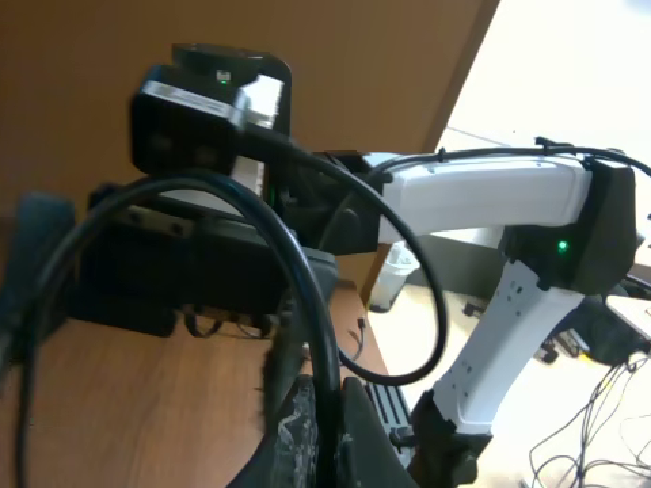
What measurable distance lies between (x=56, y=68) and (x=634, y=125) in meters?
2.98

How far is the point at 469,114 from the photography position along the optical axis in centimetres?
247.4

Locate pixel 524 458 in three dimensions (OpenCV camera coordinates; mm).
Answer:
(873, 945, 1899)

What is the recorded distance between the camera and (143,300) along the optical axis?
0.22m

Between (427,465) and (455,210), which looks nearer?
(455,210)

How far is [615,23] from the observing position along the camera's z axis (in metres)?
2.31

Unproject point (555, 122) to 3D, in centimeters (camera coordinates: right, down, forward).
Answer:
(134.5, -71.0, 253.3)

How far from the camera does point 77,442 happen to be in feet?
1.71

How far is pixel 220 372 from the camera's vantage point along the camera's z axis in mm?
685

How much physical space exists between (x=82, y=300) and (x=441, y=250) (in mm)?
2934

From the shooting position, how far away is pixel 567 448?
6.395 ft

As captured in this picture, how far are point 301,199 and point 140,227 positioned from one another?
10.5cm

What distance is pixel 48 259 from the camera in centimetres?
16.6

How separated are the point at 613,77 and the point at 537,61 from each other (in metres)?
0.48

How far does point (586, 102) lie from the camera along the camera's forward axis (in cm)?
249.5

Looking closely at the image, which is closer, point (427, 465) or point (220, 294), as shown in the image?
point (220, 294)

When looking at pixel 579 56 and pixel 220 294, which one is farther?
pixel 579 56

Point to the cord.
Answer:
(323, 344)
